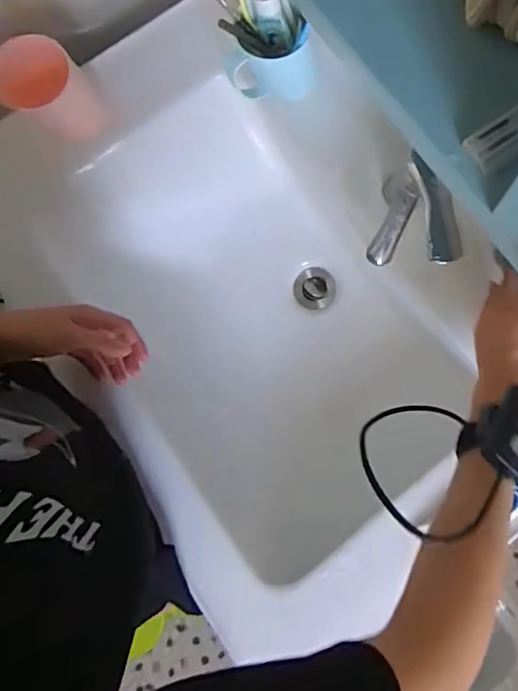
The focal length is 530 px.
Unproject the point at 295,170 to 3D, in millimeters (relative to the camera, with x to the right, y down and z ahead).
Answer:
(48, -231, 667)

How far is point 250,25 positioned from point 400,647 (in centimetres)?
55.8

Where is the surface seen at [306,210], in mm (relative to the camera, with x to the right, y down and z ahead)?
(66, -186, 699)

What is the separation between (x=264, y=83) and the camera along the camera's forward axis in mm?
591

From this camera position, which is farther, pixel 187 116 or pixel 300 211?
pixel 300 211

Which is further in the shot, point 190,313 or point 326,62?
point 190,313

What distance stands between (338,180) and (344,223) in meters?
0.06

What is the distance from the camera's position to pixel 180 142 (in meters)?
0.65

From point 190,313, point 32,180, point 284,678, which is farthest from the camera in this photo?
point 190,313

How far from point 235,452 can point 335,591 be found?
195 millimetres

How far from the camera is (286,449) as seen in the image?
669 mm

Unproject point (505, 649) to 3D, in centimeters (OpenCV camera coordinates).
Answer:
(55.8, 66.5, 121.4)

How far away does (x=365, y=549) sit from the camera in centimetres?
56.6

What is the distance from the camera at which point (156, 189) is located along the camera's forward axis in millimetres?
690

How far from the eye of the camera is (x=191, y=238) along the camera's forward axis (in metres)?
0.73

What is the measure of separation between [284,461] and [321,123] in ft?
1.34

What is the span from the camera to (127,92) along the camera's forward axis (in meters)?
0.63

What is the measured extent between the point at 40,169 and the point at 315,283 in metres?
0.36

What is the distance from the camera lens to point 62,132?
0.65 meters

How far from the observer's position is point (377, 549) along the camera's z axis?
56.1 centimetres

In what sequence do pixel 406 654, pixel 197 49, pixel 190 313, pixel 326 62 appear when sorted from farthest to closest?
pixel 190 313
pixel 197 49
pixel 326 62
pixel 406 654

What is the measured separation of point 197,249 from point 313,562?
0.41 metres
